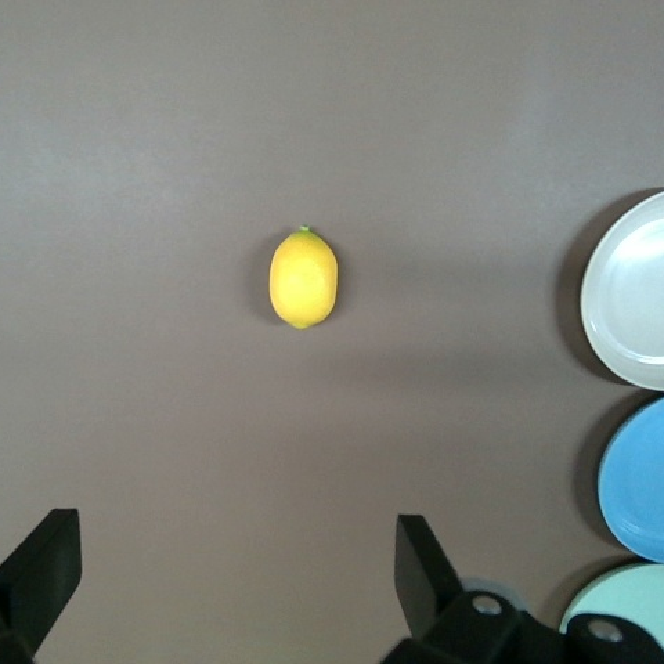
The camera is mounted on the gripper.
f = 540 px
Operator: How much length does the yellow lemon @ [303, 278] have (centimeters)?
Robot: 9.4 centimeters
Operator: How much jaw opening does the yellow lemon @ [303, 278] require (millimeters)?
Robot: 62 millimeters
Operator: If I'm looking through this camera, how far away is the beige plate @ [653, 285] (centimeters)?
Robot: 52.2 centimeters
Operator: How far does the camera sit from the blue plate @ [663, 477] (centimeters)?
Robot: 56.6 centimeters
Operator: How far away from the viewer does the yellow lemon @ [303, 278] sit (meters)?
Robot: 0.471 meters
